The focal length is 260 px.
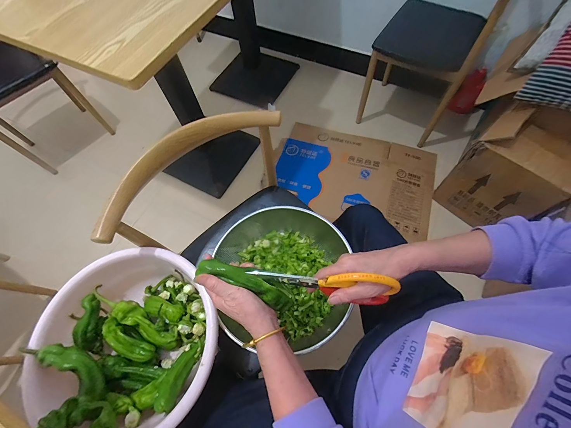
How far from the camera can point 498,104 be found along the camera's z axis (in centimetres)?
79.1

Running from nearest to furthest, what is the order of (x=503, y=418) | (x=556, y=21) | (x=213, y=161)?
1. (x=503, y=418)
2. (x=556, y=21)
3. (x=213, y=161)

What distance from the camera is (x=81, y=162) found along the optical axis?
52.78 inches

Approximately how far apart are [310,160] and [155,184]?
0.77 metres

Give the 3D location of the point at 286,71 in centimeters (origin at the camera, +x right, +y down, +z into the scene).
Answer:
(0.6, -85.2, 154.2)

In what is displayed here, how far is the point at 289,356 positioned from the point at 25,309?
145.4 centimetres

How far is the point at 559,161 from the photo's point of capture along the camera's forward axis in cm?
74.9

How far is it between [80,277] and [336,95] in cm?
141.1

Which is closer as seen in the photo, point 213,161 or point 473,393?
point 473,393

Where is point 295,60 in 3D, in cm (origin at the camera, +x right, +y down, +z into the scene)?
(5.8, -93.2, 156.3)

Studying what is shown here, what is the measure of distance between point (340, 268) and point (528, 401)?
20.5 centimetres

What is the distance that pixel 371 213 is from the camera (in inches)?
25.70

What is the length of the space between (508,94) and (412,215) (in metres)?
0.50

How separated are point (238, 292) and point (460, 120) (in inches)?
51.79

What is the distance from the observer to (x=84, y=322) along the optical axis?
0.51m

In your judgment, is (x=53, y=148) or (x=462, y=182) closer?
(x=462, y=182)

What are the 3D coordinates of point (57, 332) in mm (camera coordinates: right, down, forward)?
(-435, 226, 490)

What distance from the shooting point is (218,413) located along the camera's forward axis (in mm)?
484

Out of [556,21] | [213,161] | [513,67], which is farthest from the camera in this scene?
[213,161]

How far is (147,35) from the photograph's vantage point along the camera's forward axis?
54.6cm

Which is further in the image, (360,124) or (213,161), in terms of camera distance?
(360,124)

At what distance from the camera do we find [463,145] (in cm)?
122.2

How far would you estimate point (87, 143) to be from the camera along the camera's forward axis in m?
1.48
